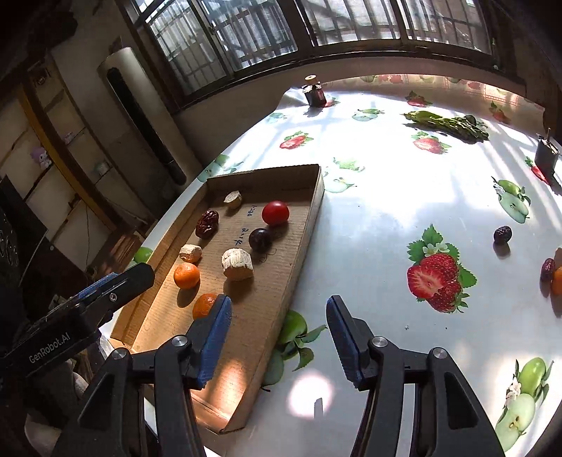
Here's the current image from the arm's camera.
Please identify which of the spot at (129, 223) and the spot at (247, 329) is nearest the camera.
The spot at (247, 329) is nearer the lens.

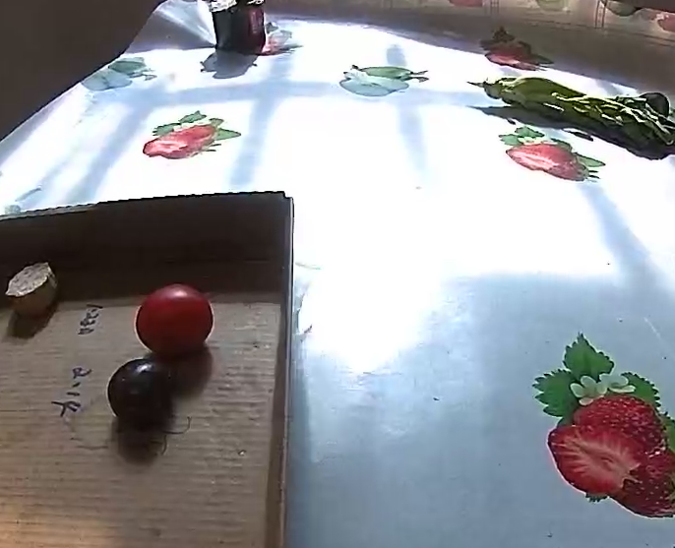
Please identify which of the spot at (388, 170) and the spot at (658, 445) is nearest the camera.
The spot at (658, 445) is nearer the lens.

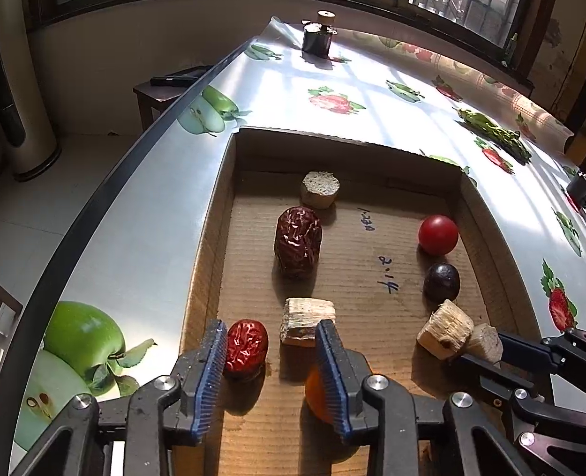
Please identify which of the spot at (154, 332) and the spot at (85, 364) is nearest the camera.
The spot at (85, 364) is nearer the lens.

